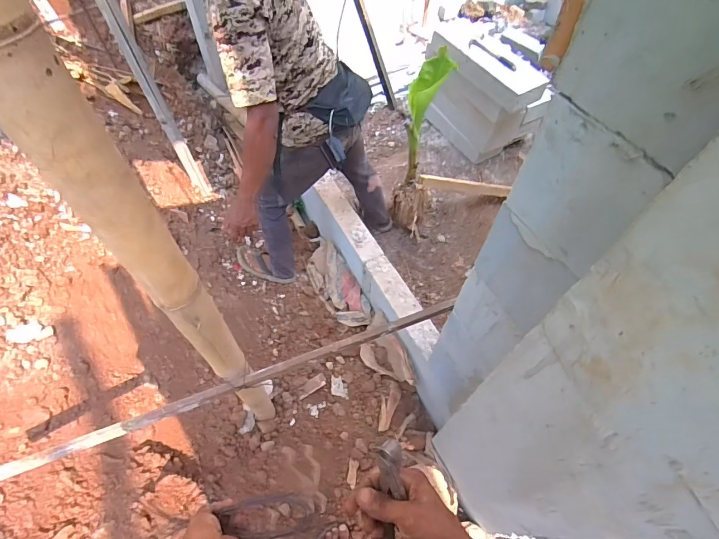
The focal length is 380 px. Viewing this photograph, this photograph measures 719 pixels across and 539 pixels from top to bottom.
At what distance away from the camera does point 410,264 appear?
1806 millimetres

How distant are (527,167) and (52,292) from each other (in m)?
1.27

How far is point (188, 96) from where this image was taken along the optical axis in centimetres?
216.1

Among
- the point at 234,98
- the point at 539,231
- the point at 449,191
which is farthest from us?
the point at 449,191

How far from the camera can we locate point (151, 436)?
1.12 meters

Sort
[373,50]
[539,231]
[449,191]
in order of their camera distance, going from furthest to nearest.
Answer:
[373,50]
[449,191]
[539,231]

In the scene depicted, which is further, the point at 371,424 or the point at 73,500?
the point at 371,424

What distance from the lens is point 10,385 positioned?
3.162ft

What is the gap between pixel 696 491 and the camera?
1.329 feet

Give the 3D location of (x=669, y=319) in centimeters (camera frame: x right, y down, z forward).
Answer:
(29.0, 4.7, 35.8)

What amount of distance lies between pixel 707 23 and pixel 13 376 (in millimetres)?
1421

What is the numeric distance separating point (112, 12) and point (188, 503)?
1396mm

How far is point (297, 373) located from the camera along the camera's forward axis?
1384 millimetres

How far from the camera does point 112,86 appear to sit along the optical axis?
6.109ft

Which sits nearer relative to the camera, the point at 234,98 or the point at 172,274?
the point at 172,274

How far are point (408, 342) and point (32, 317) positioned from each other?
111.0cm

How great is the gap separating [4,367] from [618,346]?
1.32 metres

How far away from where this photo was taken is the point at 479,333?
853mm

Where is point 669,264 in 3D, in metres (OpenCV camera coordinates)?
(0.281, -0.004, 0.347)

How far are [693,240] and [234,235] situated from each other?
1498mm

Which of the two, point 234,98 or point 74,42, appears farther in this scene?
point 74,42

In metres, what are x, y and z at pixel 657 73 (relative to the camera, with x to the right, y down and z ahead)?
(0.285, -0.187, 0.366)

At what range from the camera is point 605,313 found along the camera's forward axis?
16.80 inches
